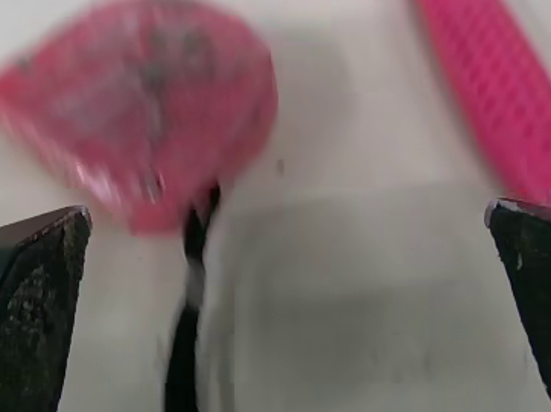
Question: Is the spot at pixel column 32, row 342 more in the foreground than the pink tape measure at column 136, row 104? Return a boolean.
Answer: true

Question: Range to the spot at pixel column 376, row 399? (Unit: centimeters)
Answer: 10.7 centimeters

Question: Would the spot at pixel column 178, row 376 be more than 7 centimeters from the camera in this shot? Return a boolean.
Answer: true

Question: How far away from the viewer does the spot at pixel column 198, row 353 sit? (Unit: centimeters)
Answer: 11.1 centimeters

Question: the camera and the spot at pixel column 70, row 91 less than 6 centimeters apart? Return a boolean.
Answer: false

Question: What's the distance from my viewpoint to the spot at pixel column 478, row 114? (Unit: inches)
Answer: 5.5 inches

